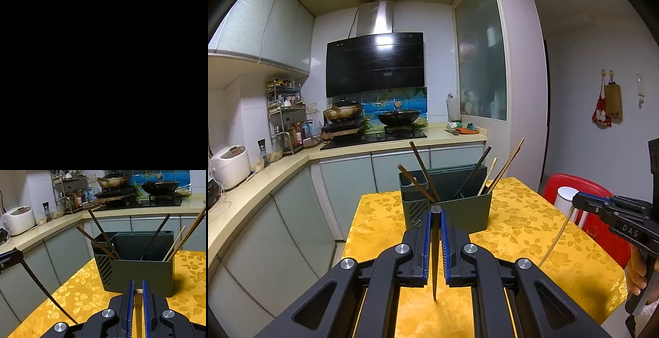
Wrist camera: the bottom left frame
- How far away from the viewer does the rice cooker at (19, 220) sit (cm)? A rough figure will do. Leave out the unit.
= 107
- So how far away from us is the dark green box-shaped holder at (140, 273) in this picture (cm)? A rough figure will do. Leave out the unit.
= 38
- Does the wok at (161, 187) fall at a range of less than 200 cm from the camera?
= yes
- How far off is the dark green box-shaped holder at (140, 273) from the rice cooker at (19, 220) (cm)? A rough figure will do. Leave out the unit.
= 108
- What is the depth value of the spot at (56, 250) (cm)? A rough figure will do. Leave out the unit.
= 108
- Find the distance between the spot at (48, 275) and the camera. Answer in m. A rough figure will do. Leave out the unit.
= 1.02
